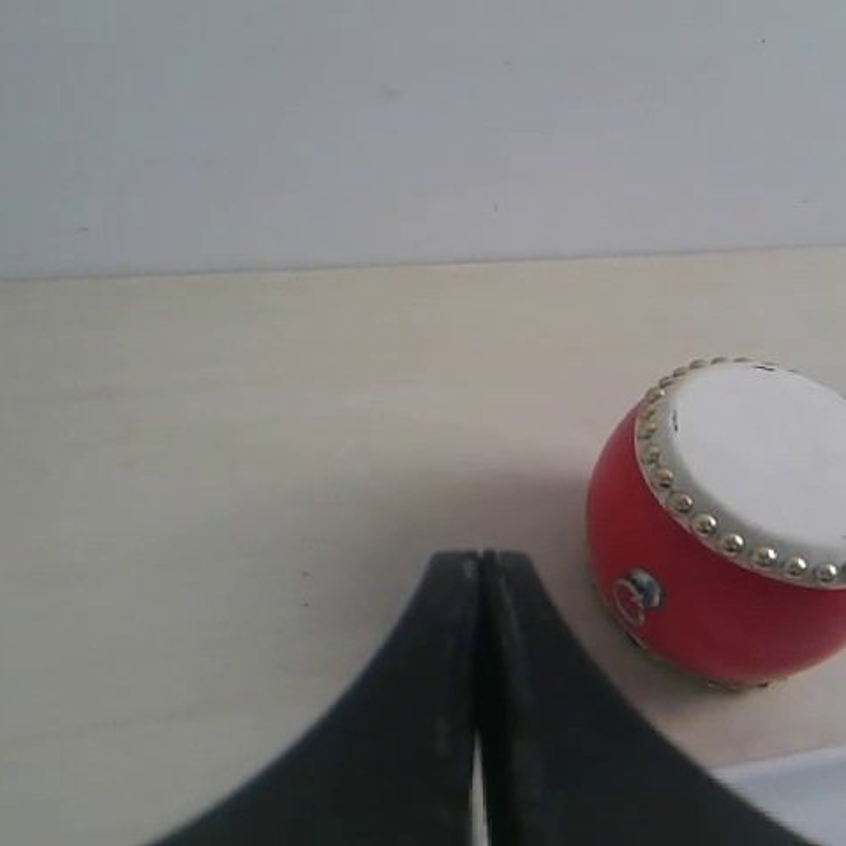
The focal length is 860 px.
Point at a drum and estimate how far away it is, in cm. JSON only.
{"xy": [748, 524], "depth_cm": 35.5}
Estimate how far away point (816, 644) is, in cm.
37.4
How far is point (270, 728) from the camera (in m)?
0.37
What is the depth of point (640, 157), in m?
0.62
